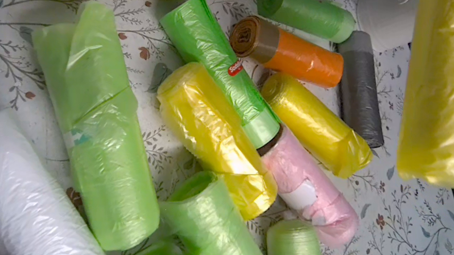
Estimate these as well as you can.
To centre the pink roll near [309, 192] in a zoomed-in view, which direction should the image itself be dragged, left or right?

left

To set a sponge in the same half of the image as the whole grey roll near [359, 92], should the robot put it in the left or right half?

right

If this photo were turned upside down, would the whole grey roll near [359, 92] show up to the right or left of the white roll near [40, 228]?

left

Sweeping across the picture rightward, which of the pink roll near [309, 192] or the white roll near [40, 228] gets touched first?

the white roll

